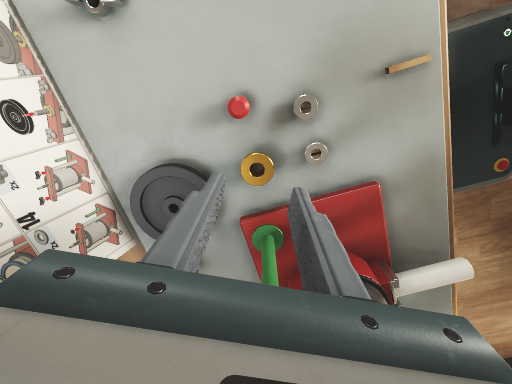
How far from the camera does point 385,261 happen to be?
312 millimetres

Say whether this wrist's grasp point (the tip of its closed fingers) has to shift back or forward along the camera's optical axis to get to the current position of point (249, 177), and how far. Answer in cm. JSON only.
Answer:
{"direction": "forward", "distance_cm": 6.8}

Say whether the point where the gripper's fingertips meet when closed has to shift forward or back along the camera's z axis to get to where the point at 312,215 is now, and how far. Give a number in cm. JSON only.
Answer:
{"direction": "back", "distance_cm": 5.1}

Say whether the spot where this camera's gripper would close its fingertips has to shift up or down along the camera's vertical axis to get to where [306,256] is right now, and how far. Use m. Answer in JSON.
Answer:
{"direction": "down", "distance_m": 0.032}

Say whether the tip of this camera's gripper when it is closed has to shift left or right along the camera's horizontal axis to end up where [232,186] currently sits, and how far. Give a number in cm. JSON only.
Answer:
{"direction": "left", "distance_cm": 2.9}

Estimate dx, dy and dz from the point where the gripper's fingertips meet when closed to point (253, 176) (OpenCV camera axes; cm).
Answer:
(-0.4, -1.8, 6.7)

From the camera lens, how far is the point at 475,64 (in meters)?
0.765

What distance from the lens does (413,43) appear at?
250 millimetres

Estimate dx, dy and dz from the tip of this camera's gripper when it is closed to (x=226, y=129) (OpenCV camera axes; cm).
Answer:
(-3.3, -6.9, 7.3)

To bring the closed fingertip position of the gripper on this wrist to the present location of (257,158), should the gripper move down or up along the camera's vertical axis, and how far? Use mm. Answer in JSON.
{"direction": "up", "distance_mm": 36}

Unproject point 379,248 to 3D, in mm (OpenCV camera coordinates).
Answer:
(149, 68, 312)

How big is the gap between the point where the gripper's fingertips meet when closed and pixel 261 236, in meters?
0.108

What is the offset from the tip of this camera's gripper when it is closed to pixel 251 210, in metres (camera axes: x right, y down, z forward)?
(-0.007, 0.021, 0.108)

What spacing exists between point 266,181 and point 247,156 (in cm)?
3.4

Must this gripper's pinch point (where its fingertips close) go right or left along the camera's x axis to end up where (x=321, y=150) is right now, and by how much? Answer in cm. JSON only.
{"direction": "right", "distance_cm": 6.9}

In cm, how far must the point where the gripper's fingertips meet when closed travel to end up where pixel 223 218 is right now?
12.4

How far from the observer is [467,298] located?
140.7cm

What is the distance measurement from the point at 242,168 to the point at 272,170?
0.104 ft

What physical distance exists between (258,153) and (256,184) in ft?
0.111

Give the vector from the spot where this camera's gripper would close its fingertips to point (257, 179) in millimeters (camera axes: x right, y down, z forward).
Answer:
(0, -15, 68)
